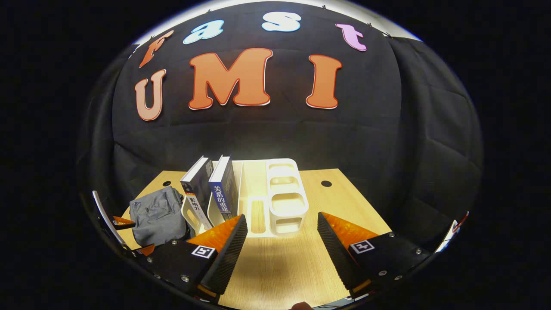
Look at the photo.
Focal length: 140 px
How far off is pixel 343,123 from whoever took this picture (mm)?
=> 594
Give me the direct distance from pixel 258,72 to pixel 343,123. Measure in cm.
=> 46.3
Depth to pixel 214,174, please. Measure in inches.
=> 11.9
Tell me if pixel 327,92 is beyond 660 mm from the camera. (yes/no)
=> No
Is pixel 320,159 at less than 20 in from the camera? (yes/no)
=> No
